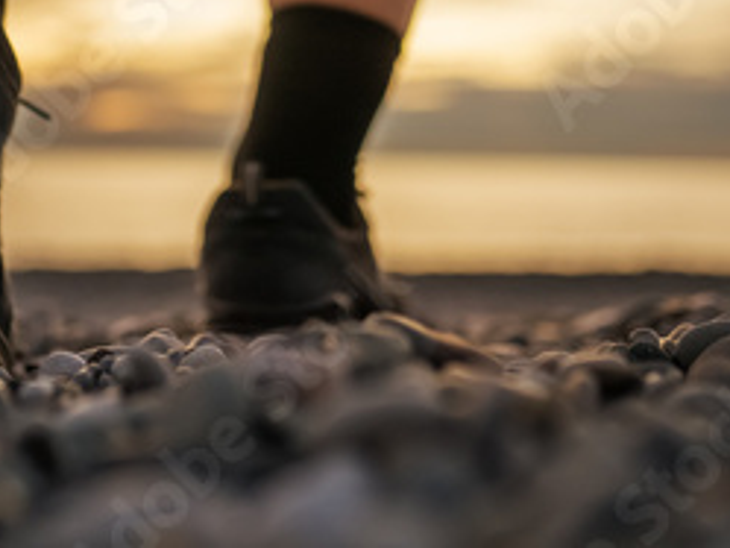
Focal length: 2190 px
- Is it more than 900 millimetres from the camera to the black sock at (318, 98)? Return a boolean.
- True
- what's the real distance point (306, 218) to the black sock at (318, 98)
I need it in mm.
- About 66 millimetres
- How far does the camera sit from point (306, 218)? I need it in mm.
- About 1177 millimetres
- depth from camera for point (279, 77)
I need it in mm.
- About 1194 millimetres
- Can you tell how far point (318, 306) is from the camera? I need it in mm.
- About 1184 millimetres
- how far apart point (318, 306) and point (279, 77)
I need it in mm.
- About 126 millimetres
